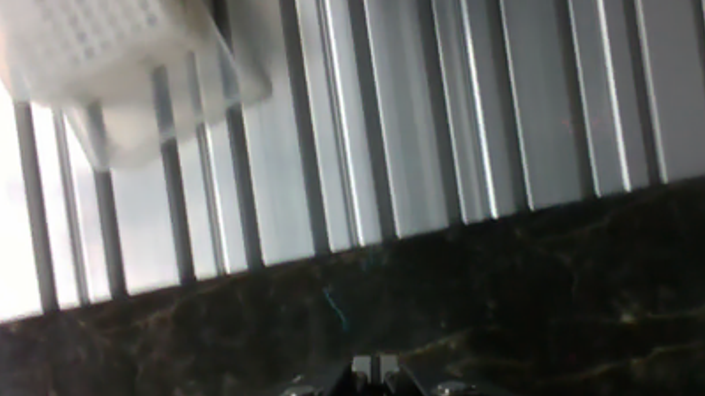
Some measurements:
viewer distance to the surface at (534, 68) - 45.5 centimetres
direct distance the surface at (499, 131)–the surface at (485, 326) - 11.2 centimetres
the surface at (22, 13) depth (from camera) - 40.1 centimetres
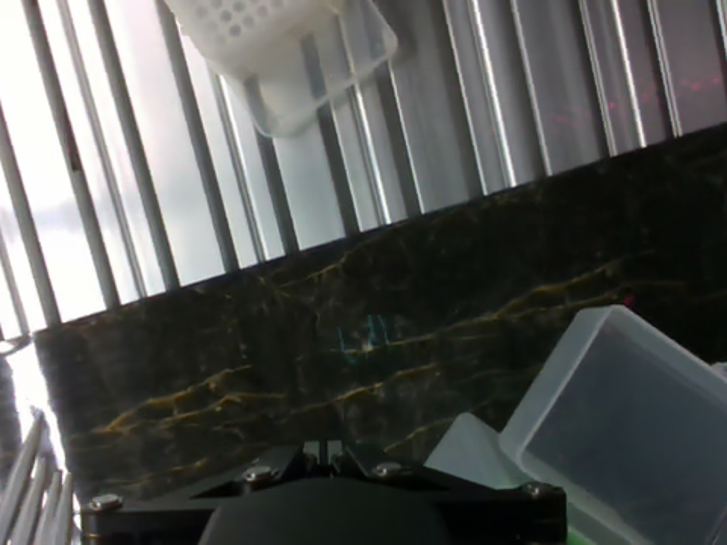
viewer distance to the surface at (21, 91) - 41.9 centimetres
direct distance the surface at (488, 212)–the surface at (370, 362) - 11.9 centimetres
the surface at (505, 193) depth (from camera) - 42.3 centimetres
